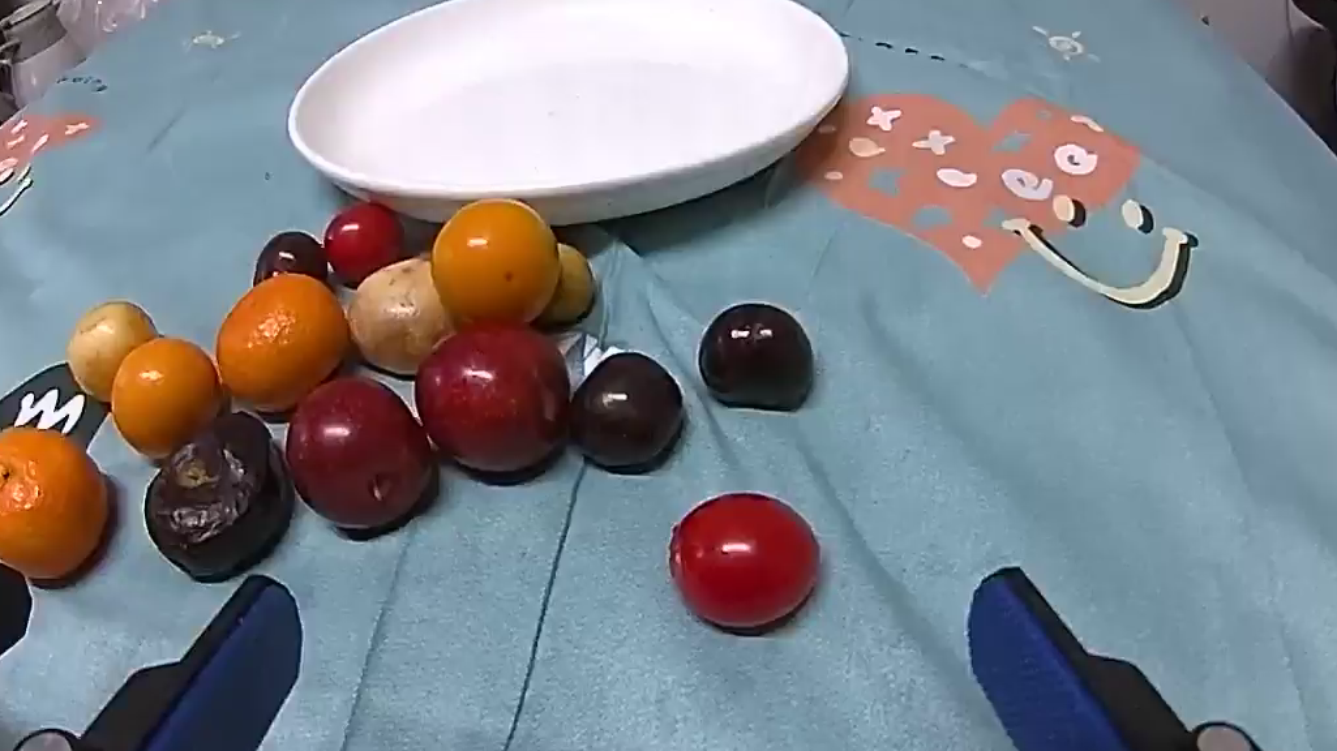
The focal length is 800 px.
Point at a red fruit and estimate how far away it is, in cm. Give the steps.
Position in the image: (493, 385)
Edges: (416, 398), (568, 398)
Span in pixels = 568 − 416 = 152 px
Physical span ≈ 4.0 cm
Distance from the camera = focal length × physical span / span in pixels = 800 × 4.0 / 152 = 21.1 cm
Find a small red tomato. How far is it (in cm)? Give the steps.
Position in the image: (740, 549)
Edges: (683, 596), (806, 522)
Span in pixels = √((806 − 683)² + (596 − 522)²) = 144 px
Physical span ≈ 3.2 cm
Distance from the camera = focal length × physical span / span in pixels = 800 × 3.2 / 144 = 17.8 cm
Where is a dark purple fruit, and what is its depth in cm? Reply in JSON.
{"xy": [218, 502], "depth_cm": 19.2}
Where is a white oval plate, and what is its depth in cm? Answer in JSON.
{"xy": [573, 97], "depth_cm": 37.8}
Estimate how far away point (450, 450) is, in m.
0.206
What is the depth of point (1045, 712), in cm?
8.1
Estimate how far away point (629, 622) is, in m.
0.180
